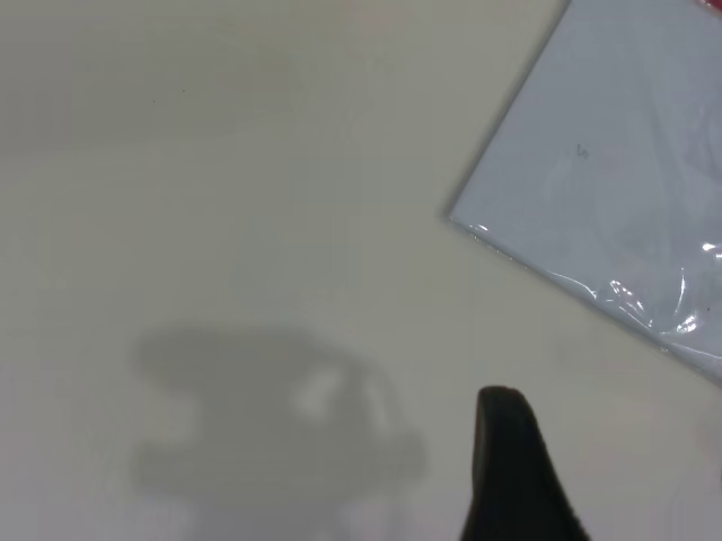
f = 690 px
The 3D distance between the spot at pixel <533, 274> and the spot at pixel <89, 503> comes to 11.2 in.
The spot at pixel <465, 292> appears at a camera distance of 16.5 in.
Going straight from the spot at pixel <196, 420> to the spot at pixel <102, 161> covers 6.2 in.
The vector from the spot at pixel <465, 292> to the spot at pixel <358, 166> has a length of 4.0 in.
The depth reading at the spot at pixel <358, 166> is 16.6 in.
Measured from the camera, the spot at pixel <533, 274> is 16.8 in away.
